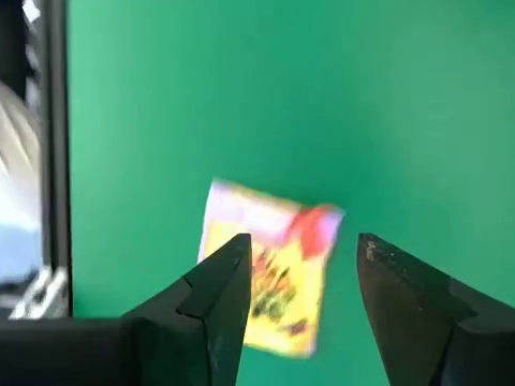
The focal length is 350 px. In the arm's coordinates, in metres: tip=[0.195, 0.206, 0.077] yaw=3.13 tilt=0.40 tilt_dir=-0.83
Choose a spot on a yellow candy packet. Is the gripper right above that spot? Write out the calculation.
Yellow candy packet: pixel (273, 281)
Going straight down, the gripper lands at: (334, 217)
Gap right in the picture ≈ -0.031 m
Gap up in the picture ≈ -0.034 m
Picture right, in the arm's axes = (cos(yaw), sin(yaw)) = (cos(3.13), sin(3.13)) = (-1.000, 0.012)
Picture up, in the arm's axes = (-sin(yaw), cos(yaw)) = (-0.012, -1.000)
Move = gap right * picture right + gap up * picture up = -0.031 * (-1.000, 0.012) + (-0.034) * (-0.012, -1.000) = (0.031, 0.034) m
Target = tip + move = (0.195, 0.206) + (0.031, 0.034) = (0.226, 0.240) m
Distance to move = sqrt(0.031^2 + 0.034^2) = 0.046 m
Lined up (within 0.02 m)? 0.046 >= 0.02, so no
